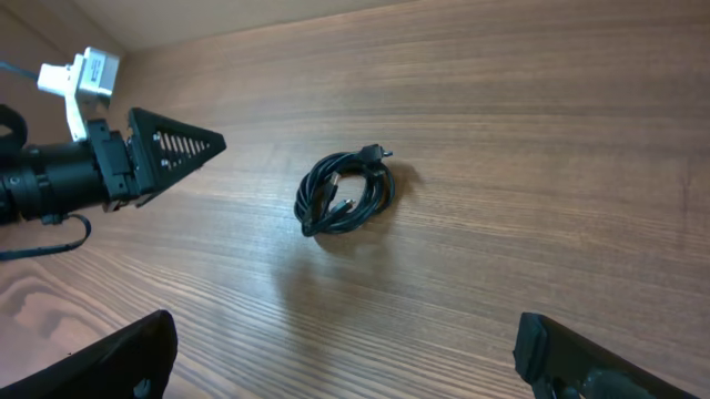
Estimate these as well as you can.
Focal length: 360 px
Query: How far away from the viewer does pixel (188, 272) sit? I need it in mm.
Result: 506 millimeters
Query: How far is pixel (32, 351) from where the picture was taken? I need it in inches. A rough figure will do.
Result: 22 inches
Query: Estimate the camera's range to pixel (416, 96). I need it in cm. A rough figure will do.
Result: 49 centimeters
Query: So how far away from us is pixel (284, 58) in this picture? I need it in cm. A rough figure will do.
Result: 65 centimeters
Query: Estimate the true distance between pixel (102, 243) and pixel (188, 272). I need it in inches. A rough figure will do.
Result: 9 inches
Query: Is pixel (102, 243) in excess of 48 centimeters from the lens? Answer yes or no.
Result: yes
